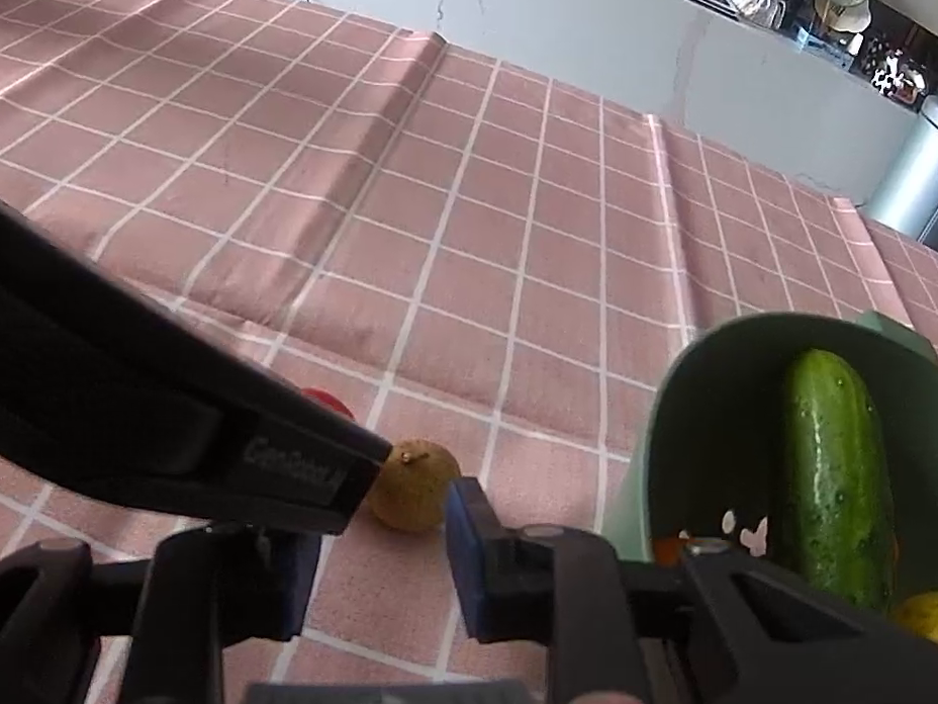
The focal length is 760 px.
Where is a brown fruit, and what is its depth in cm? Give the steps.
Location: (406, 494)
Edges: (393, 528), (440, 445)
Size in the image = sqrt((440 - 393)^2 + (528 - 445)^2) = 95 px
Physical size: about 2.6 cm
Distance = focal length * physical size / size in the image = 760 * 2.6 / 95 = 20.8 cm
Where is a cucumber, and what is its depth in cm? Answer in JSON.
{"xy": [833, 526], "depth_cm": 16.1}
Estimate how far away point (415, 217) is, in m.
0.333
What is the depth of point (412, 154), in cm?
37.6
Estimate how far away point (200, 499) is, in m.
0.088
